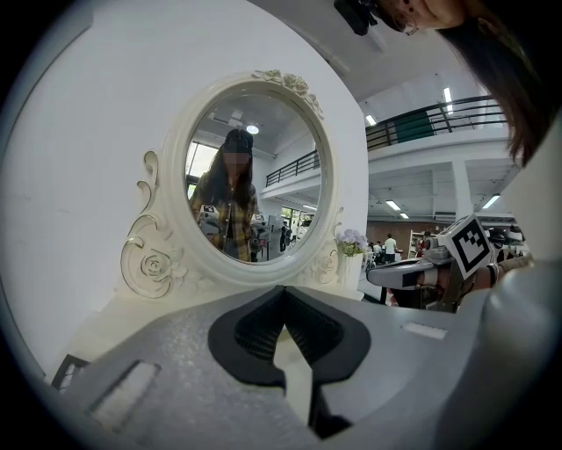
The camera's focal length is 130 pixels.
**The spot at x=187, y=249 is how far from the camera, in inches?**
9 inches

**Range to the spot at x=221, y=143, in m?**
0.30 metres

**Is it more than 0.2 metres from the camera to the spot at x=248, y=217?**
yes

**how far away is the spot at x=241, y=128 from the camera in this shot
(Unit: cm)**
33 centimetres

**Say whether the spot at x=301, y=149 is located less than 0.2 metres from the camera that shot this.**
no

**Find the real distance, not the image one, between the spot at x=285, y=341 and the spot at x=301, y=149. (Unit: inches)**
24 inches

